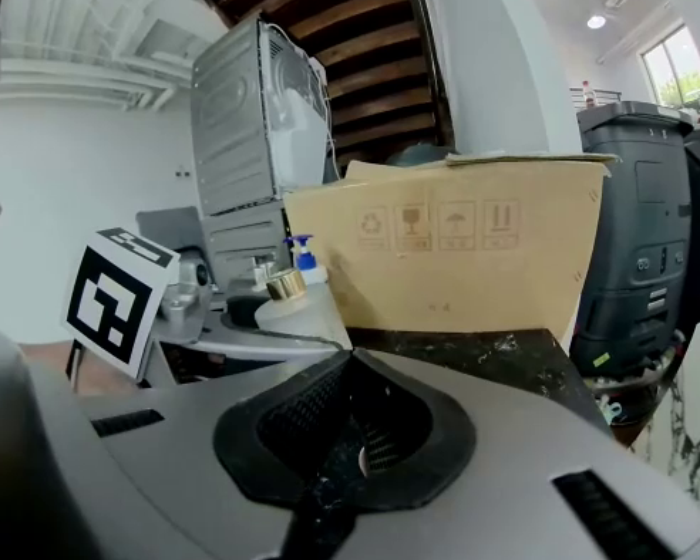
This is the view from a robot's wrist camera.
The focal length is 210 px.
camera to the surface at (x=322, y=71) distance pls 868 millimeters.
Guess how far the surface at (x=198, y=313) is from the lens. 137 millimeters.
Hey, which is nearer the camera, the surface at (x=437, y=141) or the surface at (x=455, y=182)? The surface at (x=455, y=182).
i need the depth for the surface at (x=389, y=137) 1838 millimeters.
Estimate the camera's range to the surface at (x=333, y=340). 167 millimeters.
